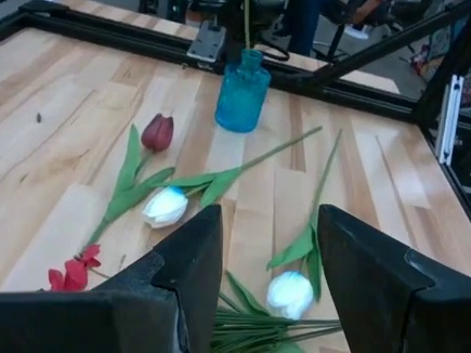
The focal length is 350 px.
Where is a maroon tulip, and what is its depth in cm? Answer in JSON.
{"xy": [156, 136], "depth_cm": 41.1}
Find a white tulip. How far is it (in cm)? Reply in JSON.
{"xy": [291, 295], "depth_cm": 29.3}
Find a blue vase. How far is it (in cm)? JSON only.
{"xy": [246, 77], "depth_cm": 46.5}
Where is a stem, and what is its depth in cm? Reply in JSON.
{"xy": [291, 142], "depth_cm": 51.4}
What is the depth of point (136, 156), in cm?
40.9
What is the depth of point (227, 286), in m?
0.32
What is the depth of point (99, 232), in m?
0.33
